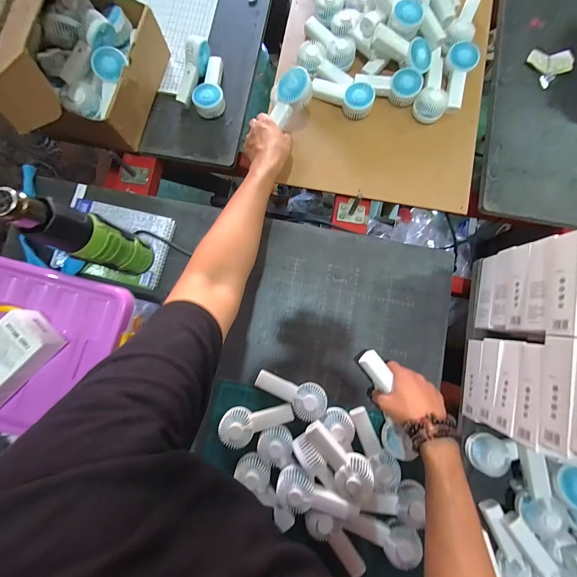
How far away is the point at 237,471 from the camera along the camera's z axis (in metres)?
0.481

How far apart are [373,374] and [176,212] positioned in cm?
51.4

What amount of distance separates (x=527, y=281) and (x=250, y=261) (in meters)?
0.442

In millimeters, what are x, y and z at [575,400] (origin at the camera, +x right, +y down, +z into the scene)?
(346, 135, 320)

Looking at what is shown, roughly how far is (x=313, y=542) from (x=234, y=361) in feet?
1.115

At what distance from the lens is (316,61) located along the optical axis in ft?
1.886

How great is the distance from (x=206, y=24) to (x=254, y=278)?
0.625 metres

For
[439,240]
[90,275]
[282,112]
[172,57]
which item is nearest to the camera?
[282,112]

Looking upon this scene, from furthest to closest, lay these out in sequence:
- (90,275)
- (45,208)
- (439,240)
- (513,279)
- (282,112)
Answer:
(439,240)
(90,275)
(282,112)
(513,279)
(45,208)

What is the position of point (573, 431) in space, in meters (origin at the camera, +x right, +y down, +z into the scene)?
(0.338, 0.170, 0.315)

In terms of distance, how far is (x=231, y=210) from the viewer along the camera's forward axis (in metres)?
0.395

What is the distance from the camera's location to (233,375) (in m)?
0.533

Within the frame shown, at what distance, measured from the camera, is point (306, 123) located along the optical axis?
1.959ft

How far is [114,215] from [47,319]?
26.5 centimetres

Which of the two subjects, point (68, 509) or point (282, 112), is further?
point (282, 112)

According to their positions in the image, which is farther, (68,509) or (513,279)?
(513,279)

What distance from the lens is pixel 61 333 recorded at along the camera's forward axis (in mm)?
397

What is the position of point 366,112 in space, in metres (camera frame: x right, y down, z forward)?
(0.169, -0.381, 0.575)

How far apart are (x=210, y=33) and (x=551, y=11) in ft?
2.684

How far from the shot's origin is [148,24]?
21.20 inches

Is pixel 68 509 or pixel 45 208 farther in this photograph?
pixel 45 208

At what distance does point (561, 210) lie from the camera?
0.567 m

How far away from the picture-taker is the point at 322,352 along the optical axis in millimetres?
538
